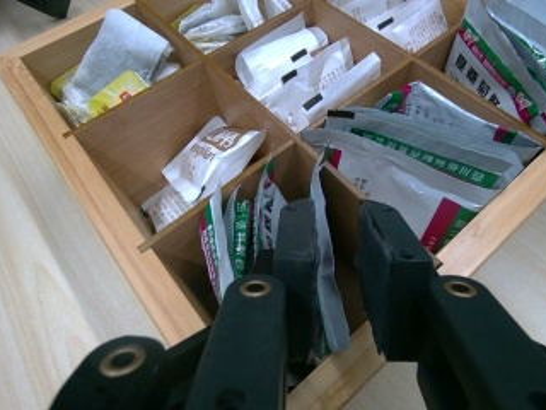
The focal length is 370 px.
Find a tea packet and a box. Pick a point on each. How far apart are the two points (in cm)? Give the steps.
Tea packet: pixel (417, 101), depth ≈ 16.3 cm
Box: pixel (111, 154), depth ≈ 17.7 cm
Difference across the image ≈ 14.4 cm
Depth difference = 17.7 - 16.3 = 1.4 cm
Total distance = √(difference across the image² + depth difference²) = √(14.4² + 1.4²) = 14.5 cm
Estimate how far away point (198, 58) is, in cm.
17.9
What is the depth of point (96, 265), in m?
0.21
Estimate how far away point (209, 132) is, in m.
0.20
